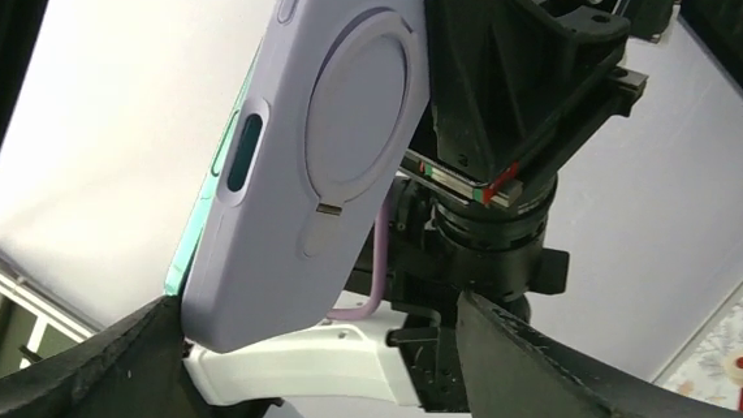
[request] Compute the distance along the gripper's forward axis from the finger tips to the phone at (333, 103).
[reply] 0.037 m
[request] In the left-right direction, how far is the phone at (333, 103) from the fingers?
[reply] Right: 0.004 m
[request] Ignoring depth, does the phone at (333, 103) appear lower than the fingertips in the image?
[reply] No
